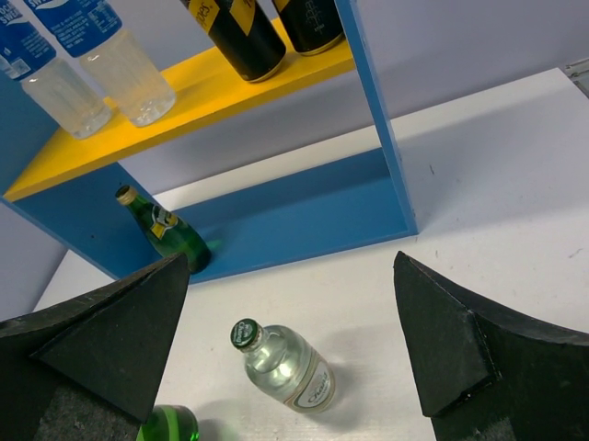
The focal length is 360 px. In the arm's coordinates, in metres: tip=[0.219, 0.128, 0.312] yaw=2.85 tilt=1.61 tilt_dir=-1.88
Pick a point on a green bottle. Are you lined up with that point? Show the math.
Green bottle: pixel (170, 423)
Spot straight below the gripper: (422, 428)
Offset right in the picture ≈ -0.258 m
Offset up in the picture ≈ 0.010 m
Picture right, in the arm's axes = (cos(yaw), sin(yaw)) = (cos(2.85), sin(2.85)) = (-0.958, 0.287)
Picture up, in the arm's axes = (-sin(yaw), cos(yaw)) = (-0.287, -0.958)
Move = offset right * picture right + offset up * picture up = -0.258 * (-0.958, 0.287) + 0.010 * (-0.287, -0.958) = (0.244, -0.084) m
New position = tip + move = (0.219, 0.128) + (0.244, -0.084) = (0.463, 0.044) m
Distance to move = sqrt(0.244^2 + (-0.084)^2) = 0.258 m
Lined up (within 0.02 m)? 0.258 >= 0.02, so no
